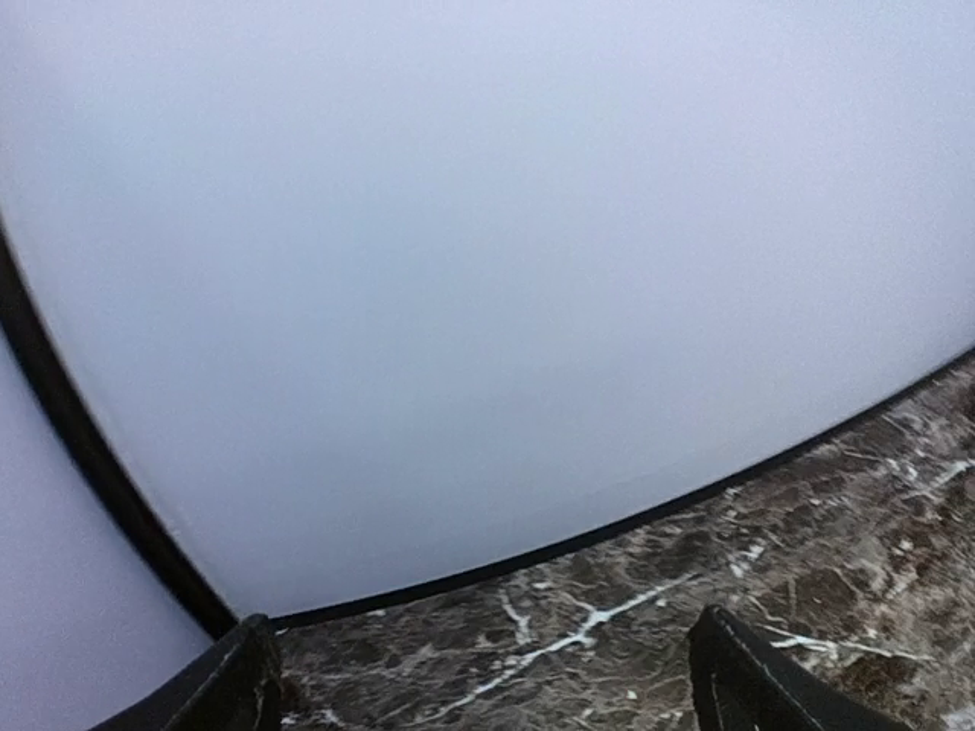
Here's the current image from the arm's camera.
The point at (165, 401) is 24.8cm above the table.
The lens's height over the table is 39.6cm.
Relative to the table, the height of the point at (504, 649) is 0.0cm.
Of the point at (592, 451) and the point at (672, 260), the point at (672, 260) is higher.
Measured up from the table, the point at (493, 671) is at 0.0cm.
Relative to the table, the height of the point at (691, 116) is 34.5cm.
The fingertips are 30.5cm off the table.
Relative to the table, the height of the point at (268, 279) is 31.2cm.
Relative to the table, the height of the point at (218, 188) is 39.1cm.
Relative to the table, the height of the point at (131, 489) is 17.8cm.
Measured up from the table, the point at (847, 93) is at 34.8cm.
